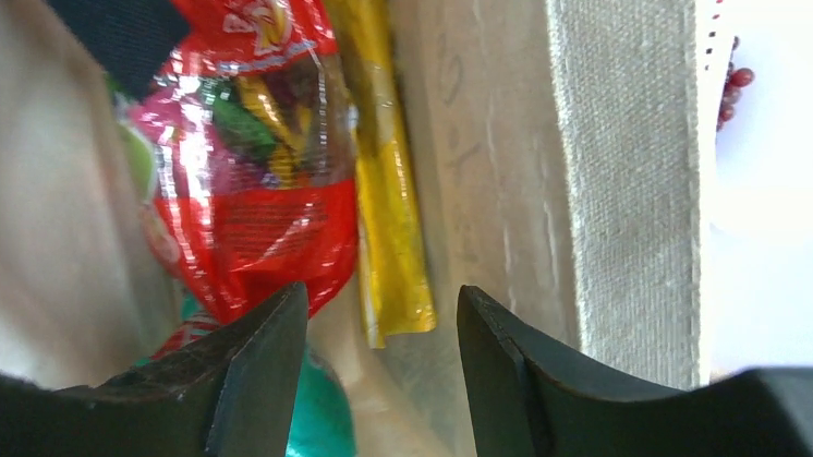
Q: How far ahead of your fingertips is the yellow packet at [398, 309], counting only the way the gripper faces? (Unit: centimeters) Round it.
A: 3
